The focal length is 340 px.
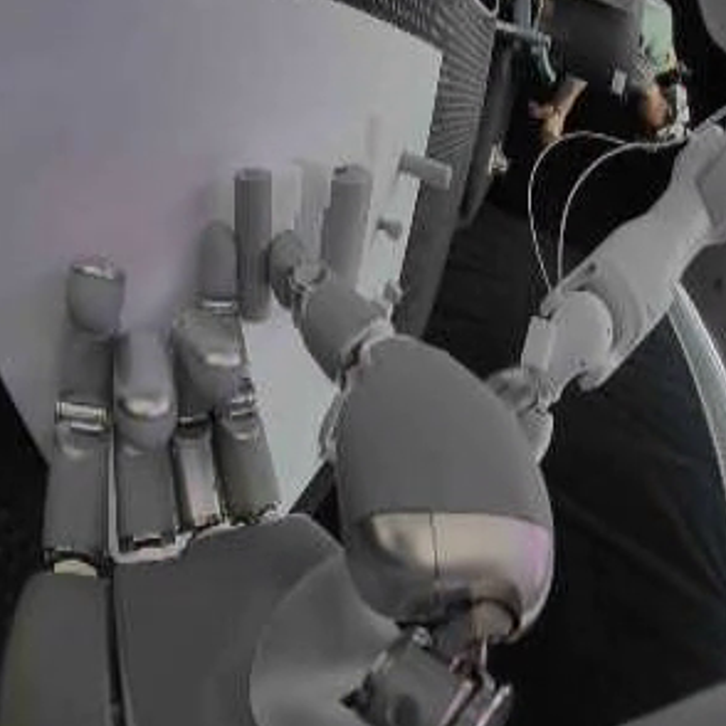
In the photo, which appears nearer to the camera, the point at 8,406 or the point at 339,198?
the point at 8,406

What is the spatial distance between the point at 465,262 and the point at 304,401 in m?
1.952

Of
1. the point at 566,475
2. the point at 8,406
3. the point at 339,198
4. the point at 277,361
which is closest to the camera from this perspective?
the point at 8,406

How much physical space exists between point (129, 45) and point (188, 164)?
0.041m

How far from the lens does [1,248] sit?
0.160 feet

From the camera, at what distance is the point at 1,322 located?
0.054 meters

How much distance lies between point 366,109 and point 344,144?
3.1 centimetres

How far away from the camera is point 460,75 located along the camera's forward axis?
1.271ft

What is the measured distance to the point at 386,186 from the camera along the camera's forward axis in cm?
26.2

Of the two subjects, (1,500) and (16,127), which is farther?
(1,500)

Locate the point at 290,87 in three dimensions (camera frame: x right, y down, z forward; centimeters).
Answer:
(-2.9, -10.0, 12.7)

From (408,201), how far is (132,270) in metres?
0.306

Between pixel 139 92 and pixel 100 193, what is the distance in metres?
0.028

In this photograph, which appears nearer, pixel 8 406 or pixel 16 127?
pixel 16 127

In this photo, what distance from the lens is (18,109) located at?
0.040 m

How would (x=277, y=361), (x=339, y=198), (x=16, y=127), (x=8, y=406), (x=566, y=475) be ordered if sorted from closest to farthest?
(x=16, y=127)
(x=8, y=406)
(x=339, y=198)
(x=277, y=361)
(x=566, y=475)

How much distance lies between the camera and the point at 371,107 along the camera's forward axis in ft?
0.646

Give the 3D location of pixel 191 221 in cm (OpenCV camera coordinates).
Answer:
(-6.4, -4.3, 10.9)

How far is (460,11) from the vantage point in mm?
312

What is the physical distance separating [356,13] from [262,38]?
0.260ft

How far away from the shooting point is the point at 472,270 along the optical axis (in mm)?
1988

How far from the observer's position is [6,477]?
0.069 metres

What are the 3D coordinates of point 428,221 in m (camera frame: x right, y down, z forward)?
(0.103, -0.167, 0.484)
